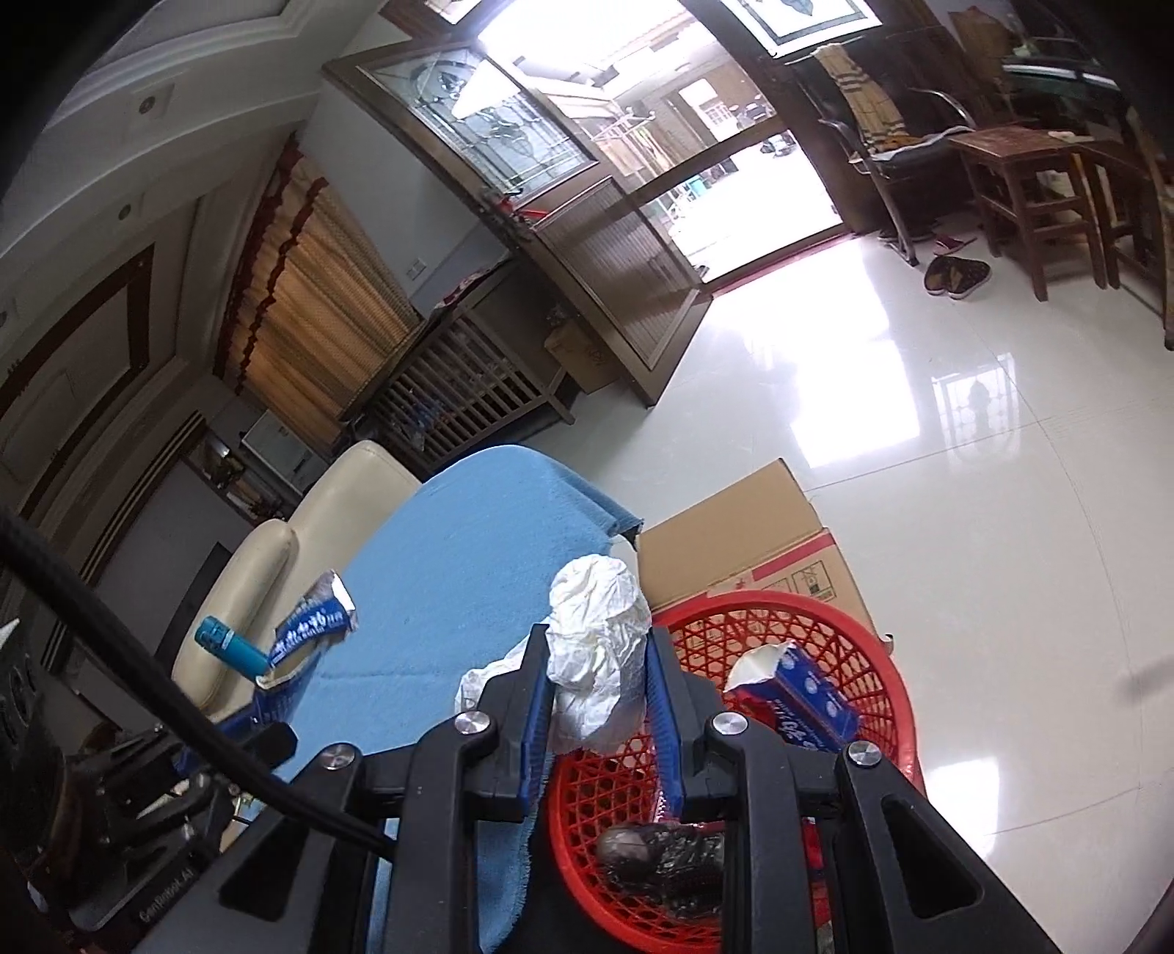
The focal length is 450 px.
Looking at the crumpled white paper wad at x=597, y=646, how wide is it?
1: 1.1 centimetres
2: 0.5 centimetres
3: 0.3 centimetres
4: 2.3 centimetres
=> 4
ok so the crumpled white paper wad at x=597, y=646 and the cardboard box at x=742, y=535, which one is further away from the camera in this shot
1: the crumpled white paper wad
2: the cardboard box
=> 2
